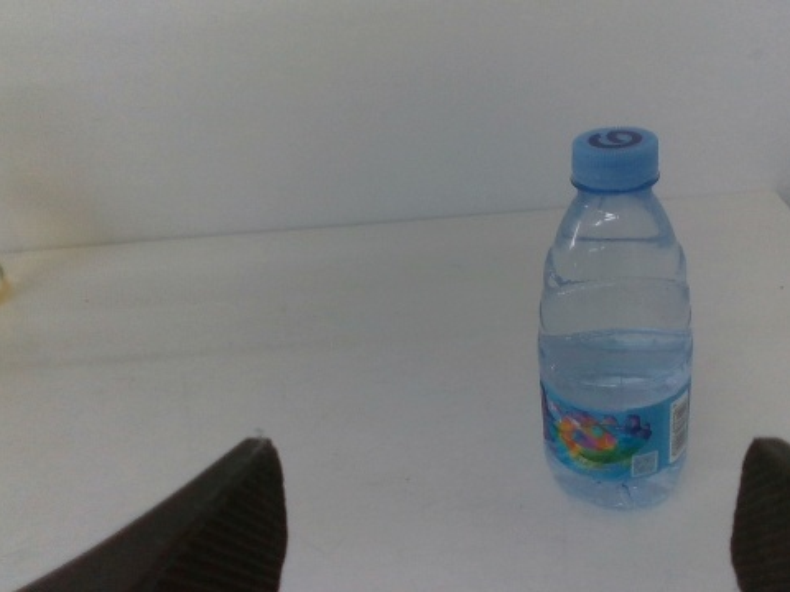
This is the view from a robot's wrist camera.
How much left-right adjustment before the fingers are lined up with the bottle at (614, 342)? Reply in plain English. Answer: Roughly 48 millimetres right for the bottle at (614, 342).
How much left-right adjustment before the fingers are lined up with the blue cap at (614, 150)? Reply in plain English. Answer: Roughly 42 millimetres right for the blue cap at (614, 150).
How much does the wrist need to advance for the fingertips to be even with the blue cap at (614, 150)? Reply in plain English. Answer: That'd be 154 millimetres.
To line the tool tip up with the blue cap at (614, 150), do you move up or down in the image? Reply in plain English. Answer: Head up to aim at the blue cap at (614, 150).
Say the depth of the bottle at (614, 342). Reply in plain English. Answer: Close to 287 millimetres.
